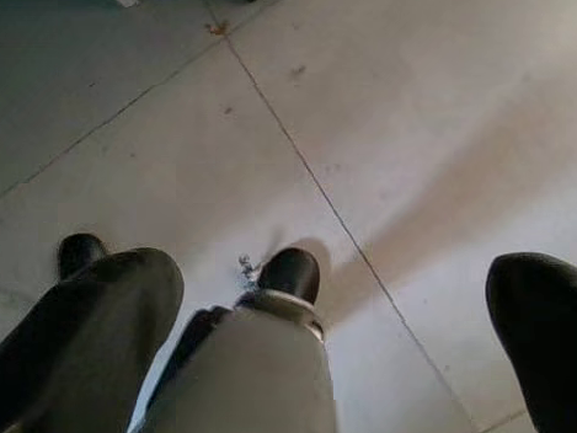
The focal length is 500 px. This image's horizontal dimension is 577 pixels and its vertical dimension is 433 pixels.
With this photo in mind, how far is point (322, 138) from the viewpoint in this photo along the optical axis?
611 millimetres

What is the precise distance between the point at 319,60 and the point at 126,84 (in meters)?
0.253

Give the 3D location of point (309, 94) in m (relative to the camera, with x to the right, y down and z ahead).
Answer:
(0.026, -0.151, 0.614)

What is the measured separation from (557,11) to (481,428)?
19.76 inches

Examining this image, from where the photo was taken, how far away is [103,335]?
0.232 feet

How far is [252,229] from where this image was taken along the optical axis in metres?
0.631

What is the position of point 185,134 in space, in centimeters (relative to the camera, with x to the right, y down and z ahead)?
(-13.2, -10.4, 63.7)

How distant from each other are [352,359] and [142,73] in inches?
17.83

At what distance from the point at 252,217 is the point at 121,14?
318 millimetres

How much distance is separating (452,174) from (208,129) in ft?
0.999

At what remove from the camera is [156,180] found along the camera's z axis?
2.113 ft

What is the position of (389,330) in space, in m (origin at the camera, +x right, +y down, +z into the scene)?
(0.124, 0.139, 0.608)

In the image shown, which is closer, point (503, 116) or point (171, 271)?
point (171, 271)

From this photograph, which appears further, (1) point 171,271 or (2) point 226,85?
(2) point 226,85

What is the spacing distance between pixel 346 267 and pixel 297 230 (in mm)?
76

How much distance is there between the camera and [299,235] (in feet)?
2.048

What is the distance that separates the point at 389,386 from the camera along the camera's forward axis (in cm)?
60.7

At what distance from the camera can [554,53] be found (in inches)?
22.72

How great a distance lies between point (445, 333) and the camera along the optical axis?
1.953ft

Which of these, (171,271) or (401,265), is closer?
(171,271)

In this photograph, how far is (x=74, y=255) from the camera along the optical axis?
0.651m
